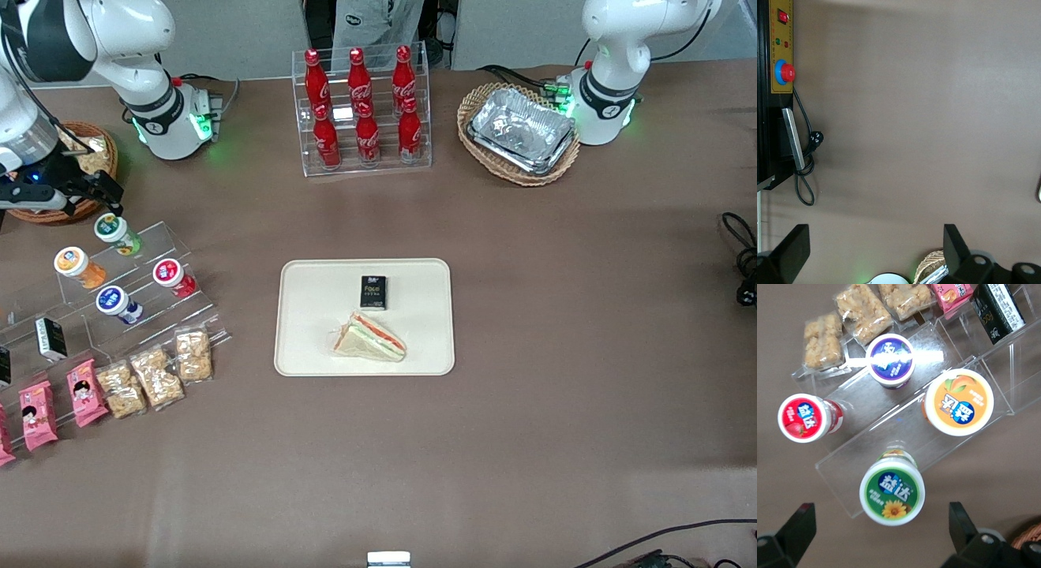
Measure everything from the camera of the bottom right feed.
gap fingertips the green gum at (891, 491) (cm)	3
